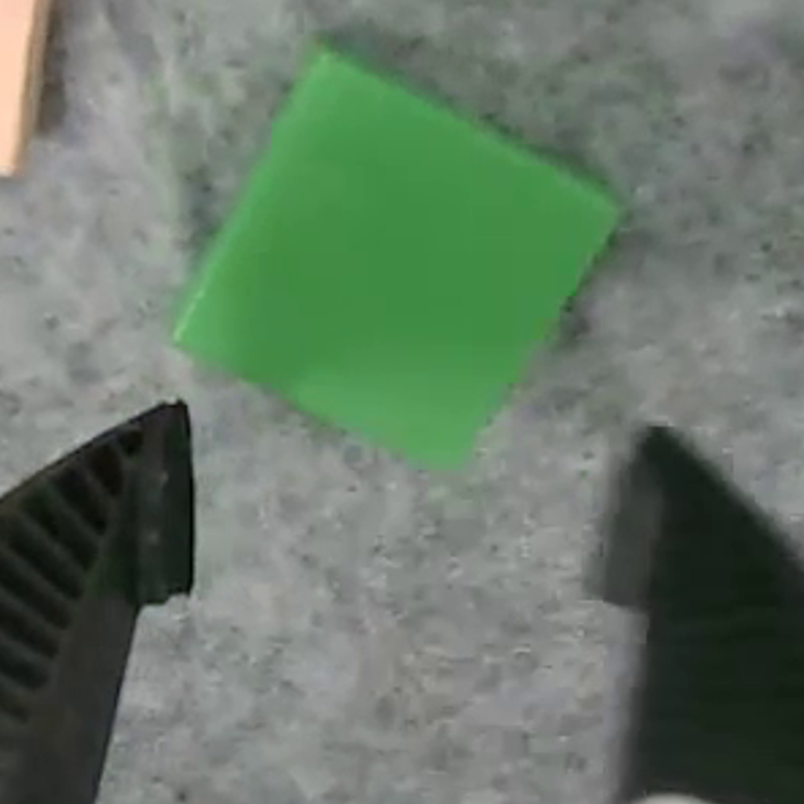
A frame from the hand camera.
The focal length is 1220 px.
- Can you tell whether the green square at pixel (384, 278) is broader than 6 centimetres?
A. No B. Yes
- A
